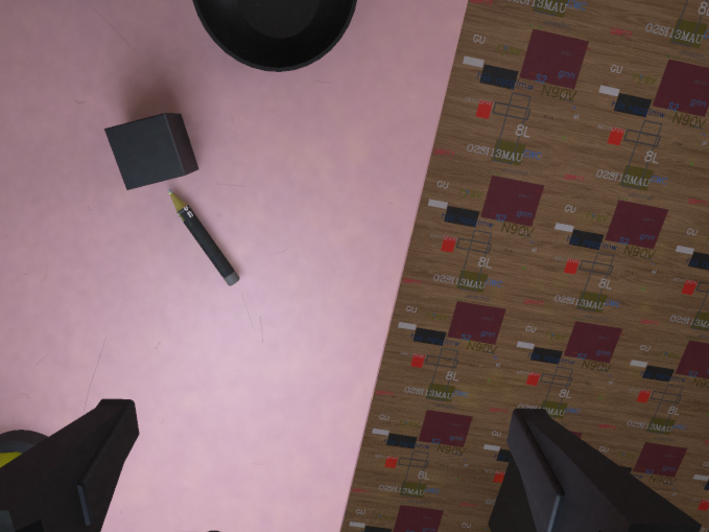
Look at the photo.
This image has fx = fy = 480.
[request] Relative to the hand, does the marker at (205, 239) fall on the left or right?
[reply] Left
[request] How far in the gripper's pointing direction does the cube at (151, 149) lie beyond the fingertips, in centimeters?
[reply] 26.6 cm
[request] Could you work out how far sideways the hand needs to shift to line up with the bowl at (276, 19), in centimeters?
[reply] Left 4.3 cm
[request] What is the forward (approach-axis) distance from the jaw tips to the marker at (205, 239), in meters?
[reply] 0.295 m
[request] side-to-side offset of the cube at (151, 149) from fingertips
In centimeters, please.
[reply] Left 13.5 cm
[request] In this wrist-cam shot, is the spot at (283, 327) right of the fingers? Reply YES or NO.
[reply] NO
